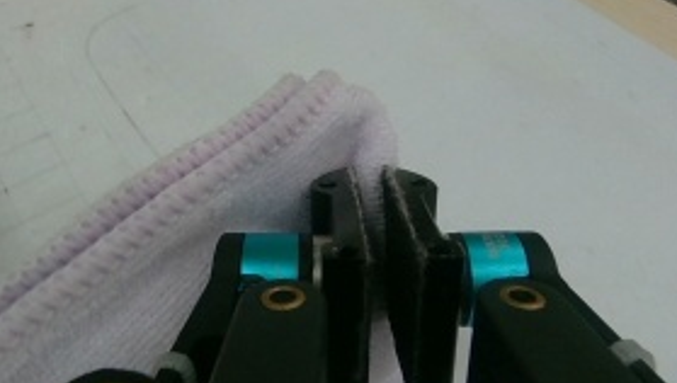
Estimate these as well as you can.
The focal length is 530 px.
Between the surface at <47, 32> and the surface at <629, 195>, the one that comes first in depth is the surface at <629, 195>.
Comparing the surface at <406, 73> with the surface at <586, 190>, the nearer to the camera is the surface at <586, 190>.
The estimated depth of the surface at <401, 139> from the camera is 224 mm.
